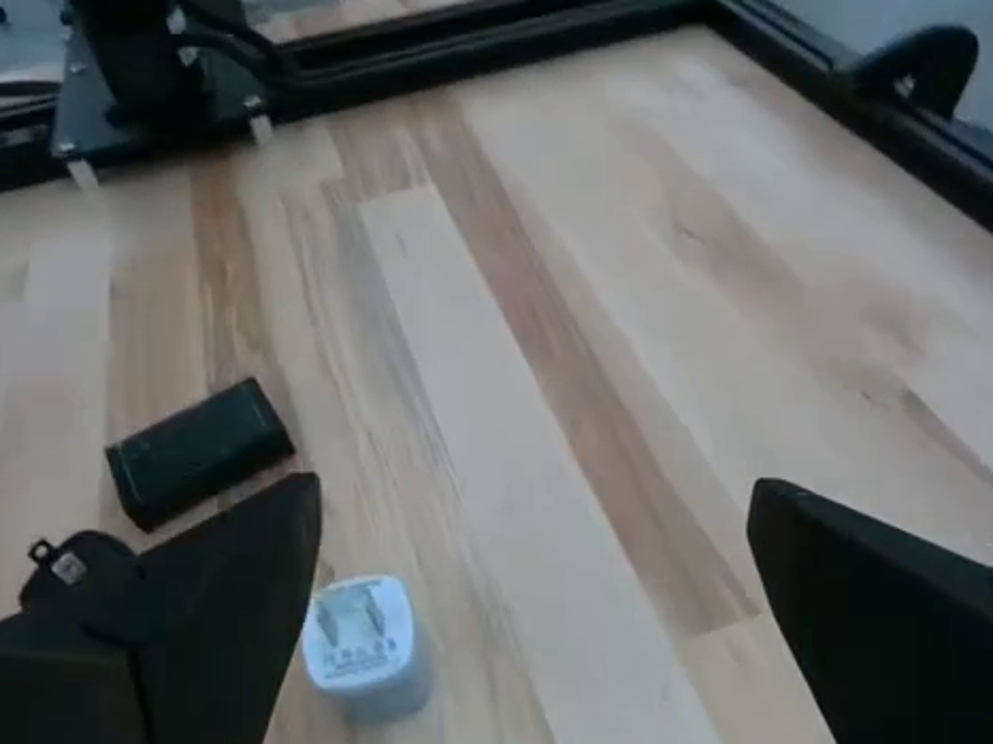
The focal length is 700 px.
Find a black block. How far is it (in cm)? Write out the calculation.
Location: (197, 453)
Endpoints: (118, 494), (275, 416)
Span in pixels = √((275 − 118)² + (494 − 416)²) = 175 px
Real span ≈ 6.1 cm
Distance from the camera = focal length × real span ÷ span in pixels = 700 × 6.1 ÷ 175 = 24.4 cm
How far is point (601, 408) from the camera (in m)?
0.27
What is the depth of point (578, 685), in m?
0.20
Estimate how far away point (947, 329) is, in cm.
28.1
